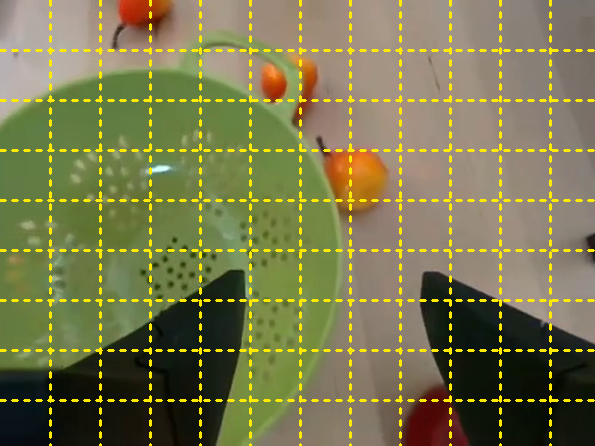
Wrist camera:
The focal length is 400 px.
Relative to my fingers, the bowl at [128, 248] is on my left.
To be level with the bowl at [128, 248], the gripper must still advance 3.5 inches.
